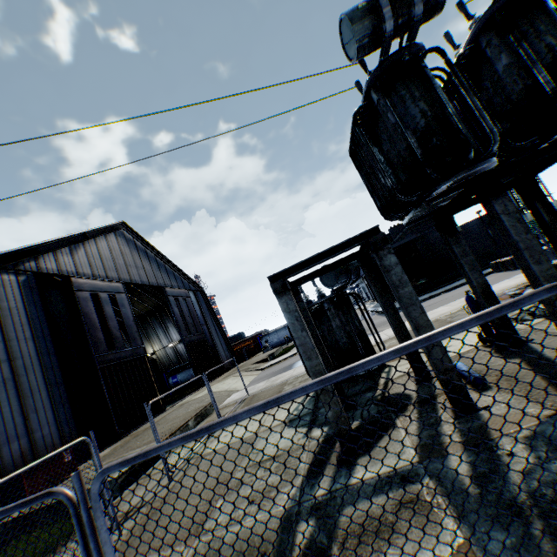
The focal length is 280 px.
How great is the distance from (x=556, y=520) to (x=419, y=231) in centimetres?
3147

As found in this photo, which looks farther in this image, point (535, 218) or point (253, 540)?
point (535, 218)

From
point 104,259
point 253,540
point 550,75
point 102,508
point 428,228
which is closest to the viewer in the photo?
point 102,508

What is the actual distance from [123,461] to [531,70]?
861cm

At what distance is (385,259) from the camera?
5.34 m

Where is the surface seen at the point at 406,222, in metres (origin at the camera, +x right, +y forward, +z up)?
(3.37, 7.31, 1.47)

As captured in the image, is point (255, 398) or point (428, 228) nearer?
point (255, 398)

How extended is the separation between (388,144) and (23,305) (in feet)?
60.1

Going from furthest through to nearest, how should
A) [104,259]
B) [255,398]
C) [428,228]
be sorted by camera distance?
[428,228] > [104,259] > [255,398]

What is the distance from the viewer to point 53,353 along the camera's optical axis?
14.9 meters

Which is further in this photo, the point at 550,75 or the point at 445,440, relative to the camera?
the point at 550,75

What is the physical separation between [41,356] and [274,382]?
12114mm

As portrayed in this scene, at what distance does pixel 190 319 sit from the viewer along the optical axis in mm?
29812

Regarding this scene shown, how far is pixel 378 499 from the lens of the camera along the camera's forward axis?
373cm

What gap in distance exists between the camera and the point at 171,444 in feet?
6.44

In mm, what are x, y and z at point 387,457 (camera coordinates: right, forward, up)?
(1776, 4527, -2907)

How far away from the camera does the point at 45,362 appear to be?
14.3 metres

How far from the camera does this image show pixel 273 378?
676 inches

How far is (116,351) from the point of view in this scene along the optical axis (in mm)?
18656

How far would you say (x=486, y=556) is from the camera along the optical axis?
8.20 feet

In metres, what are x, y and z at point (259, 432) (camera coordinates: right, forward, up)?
(-0.56, 8.39, -4.65)

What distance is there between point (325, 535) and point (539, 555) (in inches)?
85.8

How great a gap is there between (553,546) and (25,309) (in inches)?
777
